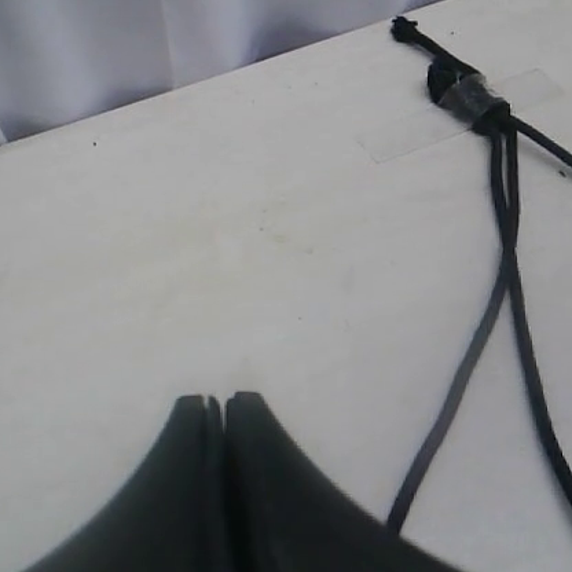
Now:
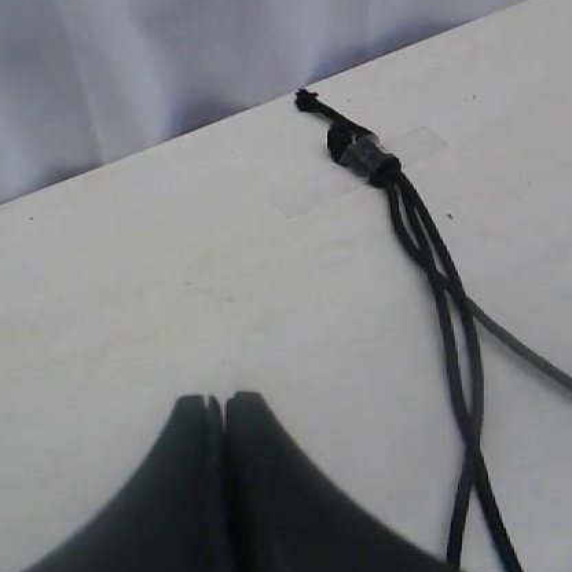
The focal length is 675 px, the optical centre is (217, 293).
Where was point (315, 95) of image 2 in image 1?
[414, 24]
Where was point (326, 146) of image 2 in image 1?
[425, 84]
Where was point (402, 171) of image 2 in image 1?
[513, 117]
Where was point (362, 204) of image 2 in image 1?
[462, 153]
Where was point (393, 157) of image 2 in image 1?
[504, 101]
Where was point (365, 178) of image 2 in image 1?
[468, 123]
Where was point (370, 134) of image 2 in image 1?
[476, 73]
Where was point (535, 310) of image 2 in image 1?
out of view
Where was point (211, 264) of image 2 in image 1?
[288, 210]
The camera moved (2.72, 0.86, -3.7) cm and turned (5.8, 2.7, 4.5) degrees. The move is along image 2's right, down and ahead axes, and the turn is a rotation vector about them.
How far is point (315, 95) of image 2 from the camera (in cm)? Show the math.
In image 1: (414, 24)
Lens distortion: small
With the camera's turn undone = (414, 24) rotated by (-5.8, -2.7, -4.5) degrees = (356, 90)
Shift in x = 356 - 315 = 41 px
Pixels from centre = 356 - 217 = 139 px
Depth = (focal length · move right - pixels from centre · move ahead) / shift = (675 · 2.72 - 139 · (-3.7)) / 41 = (1836 - (-514.3)) / 41 = 2350.3 / 41 = 57.3 cm
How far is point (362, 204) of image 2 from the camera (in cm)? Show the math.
In image 1: (462, 153)
Lens distortion: small
With the camera's turn undone = (462, 153) rotated by (-5.8, -2.7, -4.5) degrees = (414, 208)
Shift in x = 414 - 362 = 52 px
Pixels from centre = 414 - 217 = 197 px
Depth = (focal length · move right - pixels from centre · move ahead) / shift = (675 · 2.72 - 197 · (-3.7)) / 52 = (1836 - (-728.9)) / 52 = 2564.9 / 52 = 49.3 cm
